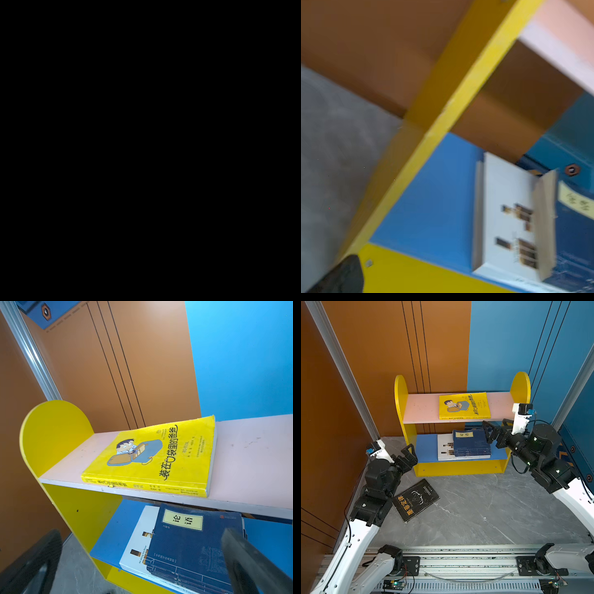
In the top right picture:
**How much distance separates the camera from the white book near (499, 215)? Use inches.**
15.3

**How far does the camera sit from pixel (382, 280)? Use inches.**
17.3

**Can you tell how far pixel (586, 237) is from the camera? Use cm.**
38.6

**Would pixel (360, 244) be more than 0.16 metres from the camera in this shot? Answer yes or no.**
yes

